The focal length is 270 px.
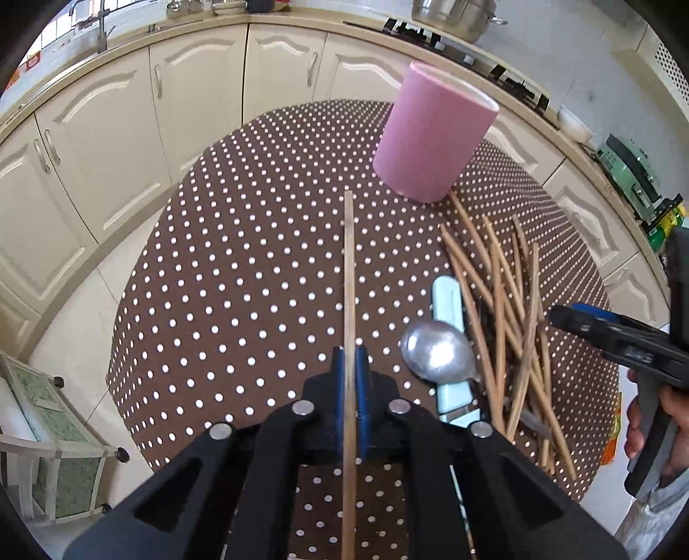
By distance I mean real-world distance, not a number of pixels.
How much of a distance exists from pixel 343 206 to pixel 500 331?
14.7 cm

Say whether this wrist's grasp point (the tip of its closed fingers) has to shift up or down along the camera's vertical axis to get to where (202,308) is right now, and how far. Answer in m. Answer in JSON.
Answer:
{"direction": "up", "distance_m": 0.024}

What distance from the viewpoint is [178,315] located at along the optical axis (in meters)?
0.13

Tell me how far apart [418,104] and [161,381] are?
0.795 ft

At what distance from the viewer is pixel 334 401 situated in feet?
0.27

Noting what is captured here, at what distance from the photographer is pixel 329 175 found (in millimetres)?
215

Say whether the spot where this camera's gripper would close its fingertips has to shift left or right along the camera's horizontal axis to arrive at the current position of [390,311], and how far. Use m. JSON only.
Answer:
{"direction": "right", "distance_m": 0.028}

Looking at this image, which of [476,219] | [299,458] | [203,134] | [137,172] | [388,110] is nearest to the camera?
[299,458]

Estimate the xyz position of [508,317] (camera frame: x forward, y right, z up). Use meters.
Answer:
(0.169, 0.120, -0.021)

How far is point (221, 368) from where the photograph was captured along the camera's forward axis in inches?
4.89

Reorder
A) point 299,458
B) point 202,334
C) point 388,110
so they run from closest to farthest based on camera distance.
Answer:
point 299,458, point 202,334, point 388,110

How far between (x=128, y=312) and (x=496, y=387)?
231 mm

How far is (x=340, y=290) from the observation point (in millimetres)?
165

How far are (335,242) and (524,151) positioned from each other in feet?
2.34

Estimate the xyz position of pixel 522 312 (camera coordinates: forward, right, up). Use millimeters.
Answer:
(177, 140, -19)

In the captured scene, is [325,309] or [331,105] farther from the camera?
[331,105]

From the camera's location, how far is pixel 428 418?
0.07 metres

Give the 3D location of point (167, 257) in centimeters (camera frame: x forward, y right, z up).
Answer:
(14.5, -11.8, 2.1)

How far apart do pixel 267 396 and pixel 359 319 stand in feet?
0.23

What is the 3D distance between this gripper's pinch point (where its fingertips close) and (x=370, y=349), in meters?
0.03

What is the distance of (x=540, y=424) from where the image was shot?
131 mm

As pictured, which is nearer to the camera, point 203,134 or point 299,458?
point 299,458

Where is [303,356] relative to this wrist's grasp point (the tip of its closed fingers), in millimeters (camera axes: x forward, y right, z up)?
(9, -23, -2)

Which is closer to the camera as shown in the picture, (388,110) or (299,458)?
(299,458)

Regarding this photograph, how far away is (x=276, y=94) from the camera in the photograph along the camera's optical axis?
836mm

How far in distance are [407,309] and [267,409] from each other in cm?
10.5

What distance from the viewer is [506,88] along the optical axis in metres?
0.52
